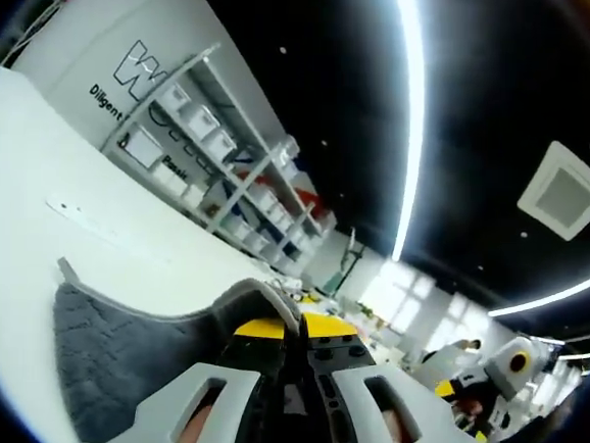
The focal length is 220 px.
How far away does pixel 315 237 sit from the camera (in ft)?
17.082

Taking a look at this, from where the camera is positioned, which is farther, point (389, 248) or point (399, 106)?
point (389, 248)

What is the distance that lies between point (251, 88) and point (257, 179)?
4.713ft

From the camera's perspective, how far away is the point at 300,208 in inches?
149.92

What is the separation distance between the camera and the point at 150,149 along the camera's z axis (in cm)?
166.7

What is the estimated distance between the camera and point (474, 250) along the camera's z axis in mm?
3395

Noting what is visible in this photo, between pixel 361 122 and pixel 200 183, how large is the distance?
2371 millimetres

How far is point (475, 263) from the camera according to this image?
367.4cm

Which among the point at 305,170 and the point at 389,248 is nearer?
the point at 305,170

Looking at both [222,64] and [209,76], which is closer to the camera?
[209,76]

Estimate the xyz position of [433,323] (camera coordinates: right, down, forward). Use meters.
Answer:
(3.960, 2.916, 4.794)

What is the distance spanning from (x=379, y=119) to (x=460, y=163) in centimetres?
131.0

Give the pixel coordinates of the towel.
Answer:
[125,351]

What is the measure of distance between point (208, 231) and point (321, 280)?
12.028 ft

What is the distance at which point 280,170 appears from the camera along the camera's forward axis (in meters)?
2.915

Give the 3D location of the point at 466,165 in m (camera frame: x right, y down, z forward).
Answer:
(2.350, -0.745, 2.202)

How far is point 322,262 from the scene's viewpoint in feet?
18.329

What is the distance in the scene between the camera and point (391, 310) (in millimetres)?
5104
